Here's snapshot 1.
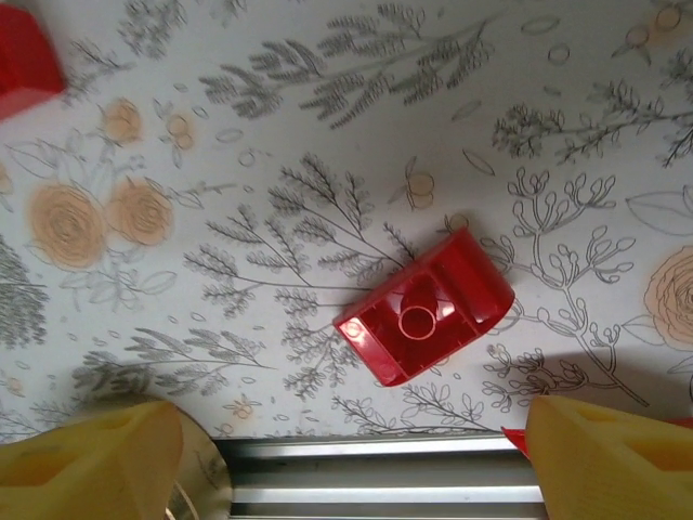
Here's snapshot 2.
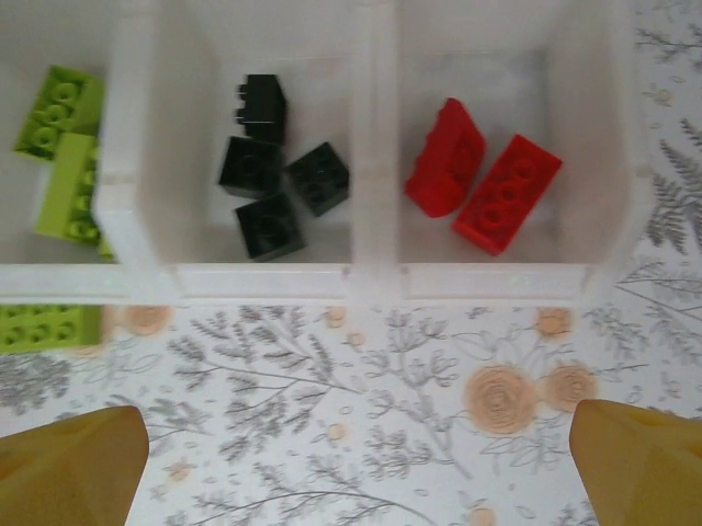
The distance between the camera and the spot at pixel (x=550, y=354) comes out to 248 millimetres.
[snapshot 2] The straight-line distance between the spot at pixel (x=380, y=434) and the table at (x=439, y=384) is 45 millimetres.
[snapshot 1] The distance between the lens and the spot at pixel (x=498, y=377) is 168 millimetres.
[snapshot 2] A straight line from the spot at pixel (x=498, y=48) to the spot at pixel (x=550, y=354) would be 195 millimetres long.
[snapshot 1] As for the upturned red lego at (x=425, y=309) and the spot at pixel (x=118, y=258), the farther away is the spot at pixel (x=118, y=258).
